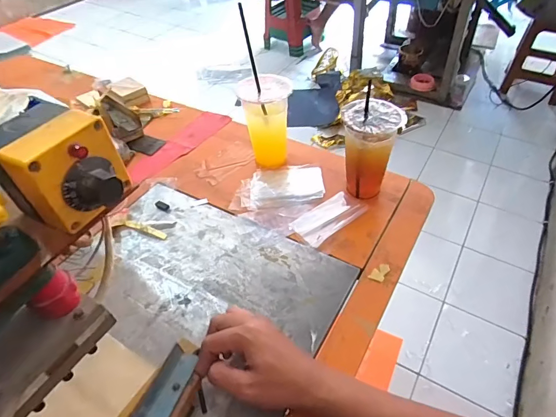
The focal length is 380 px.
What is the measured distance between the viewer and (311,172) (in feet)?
2.271

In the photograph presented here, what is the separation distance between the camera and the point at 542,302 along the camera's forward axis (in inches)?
50.64

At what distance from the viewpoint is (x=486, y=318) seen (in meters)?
1.335

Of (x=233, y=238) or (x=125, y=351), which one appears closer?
(x=125, y=351)

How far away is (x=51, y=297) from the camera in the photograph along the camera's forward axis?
1.135 ft

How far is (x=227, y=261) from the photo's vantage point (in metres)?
0.569

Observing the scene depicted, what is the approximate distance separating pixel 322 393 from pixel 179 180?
1.505 ft

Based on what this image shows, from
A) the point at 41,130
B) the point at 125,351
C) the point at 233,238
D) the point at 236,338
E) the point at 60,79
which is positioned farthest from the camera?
the point at 60,79

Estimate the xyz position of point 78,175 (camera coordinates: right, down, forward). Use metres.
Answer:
(-0.156, -0.026, 0.312)

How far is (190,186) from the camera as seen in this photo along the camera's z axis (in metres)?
0.690

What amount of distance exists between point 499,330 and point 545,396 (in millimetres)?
372

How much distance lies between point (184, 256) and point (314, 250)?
0.643ft

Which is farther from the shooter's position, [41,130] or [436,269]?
[436,269]

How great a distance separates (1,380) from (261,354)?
0.706ft

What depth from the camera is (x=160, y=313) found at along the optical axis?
1.708 feet

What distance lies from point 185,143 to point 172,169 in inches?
3.30

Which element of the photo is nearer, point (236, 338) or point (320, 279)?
point (236, 338)

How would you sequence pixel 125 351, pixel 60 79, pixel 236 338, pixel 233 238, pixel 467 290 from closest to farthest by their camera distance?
pixel 236 338
pixel 125 351
pixel 233 238
pixel 60 79
pixel 467 290

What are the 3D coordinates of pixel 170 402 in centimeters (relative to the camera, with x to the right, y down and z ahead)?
(-11.0, 20.1, 40.1)

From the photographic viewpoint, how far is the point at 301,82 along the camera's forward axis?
2701 millimetres

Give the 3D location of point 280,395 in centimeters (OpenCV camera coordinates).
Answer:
(0.3, 18.5, 37.4)

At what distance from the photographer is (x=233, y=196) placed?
0.660 meters

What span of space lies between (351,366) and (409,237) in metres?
0.224
